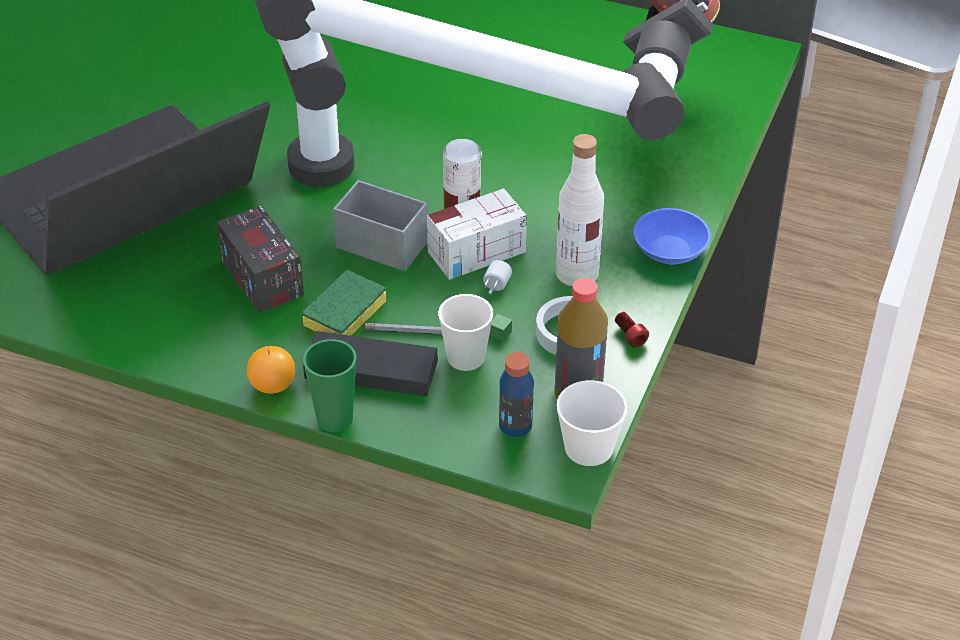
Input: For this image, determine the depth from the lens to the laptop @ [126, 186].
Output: I'd say 2.25 meters.
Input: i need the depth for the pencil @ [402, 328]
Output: 2.25 meters from the camera.
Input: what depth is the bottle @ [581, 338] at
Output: Estimated at 2.07 meters.
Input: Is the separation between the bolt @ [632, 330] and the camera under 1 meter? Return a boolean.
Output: False
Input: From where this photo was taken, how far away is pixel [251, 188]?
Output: Around 2.47 meters.
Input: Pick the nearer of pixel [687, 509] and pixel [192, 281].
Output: I'd say pixel [192, 281].
